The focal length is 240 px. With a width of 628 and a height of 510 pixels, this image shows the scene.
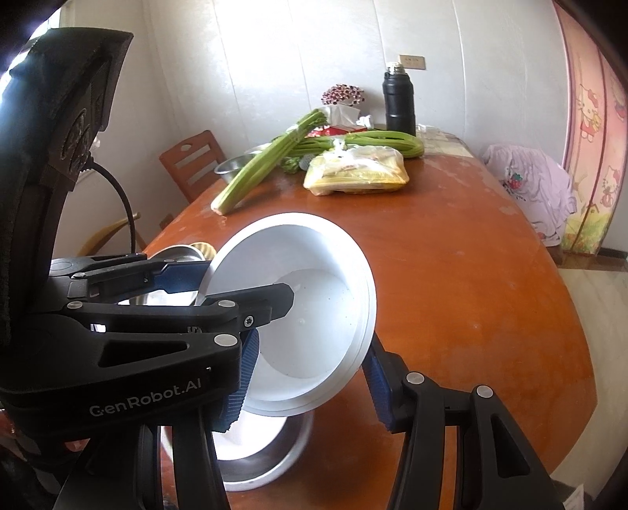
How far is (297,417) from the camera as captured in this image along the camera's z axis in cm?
15.4

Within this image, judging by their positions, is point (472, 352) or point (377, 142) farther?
point (377, 142)

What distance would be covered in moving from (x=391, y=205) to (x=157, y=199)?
1.301 m

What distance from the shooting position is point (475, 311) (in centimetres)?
23.4

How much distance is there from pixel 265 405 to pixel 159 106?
5.388ft

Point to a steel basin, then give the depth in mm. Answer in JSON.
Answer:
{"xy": [267, 467], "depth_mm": 134}

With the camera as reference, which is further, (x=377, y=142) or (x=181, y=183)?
(x=181, y=183)

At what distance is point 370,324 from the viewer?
3.82 inches

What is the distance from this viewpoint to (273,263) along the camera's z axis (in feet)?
0.524

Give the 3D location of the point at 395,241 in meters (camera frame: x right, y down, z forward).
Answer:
(0.131, -0.041, 0.351)

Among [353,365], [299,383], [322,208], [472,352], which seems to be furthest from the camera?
[322,208]

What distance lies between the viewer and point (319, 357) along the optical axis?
13.4 cm

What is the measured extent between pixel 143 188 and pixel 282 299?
4.488ft

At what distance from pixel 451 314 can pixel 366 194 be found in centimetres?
31.2

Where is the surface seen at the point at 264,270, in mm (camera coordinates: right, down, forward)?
(-30, 1, 161)

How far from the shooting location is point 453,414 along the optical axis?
0.197ft

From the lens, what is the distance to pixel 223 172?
1.872 ft

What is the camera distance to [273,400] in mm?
102
